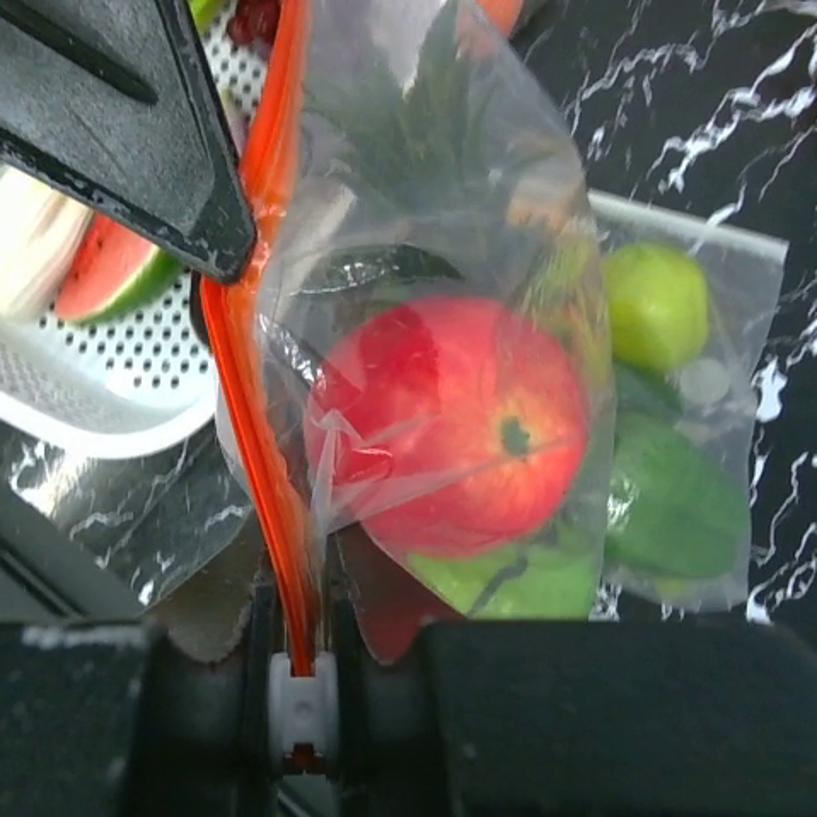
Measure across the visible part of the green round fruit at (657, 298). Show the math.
Real size ≈ 7.3 cm
Endpoints: (657, 244), (657, 374)
Size in the image = 374 - 244 = 130 px
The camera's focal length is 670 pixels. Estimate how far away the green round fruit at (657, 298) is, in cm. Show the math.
Distance = focal length · real size / size in the image = 670 · 7.3 / 130 = 37.6 cm
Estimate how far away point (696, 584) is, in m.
0.318
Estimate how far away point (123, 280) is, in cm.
39.5
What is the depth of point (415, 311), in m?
0.171
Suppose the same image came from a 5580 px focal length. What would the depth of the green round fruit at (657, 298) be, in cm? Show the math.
Distance = focal length · real size / size in the image = 5580 · 7.3 / 130 = 313.3 cm
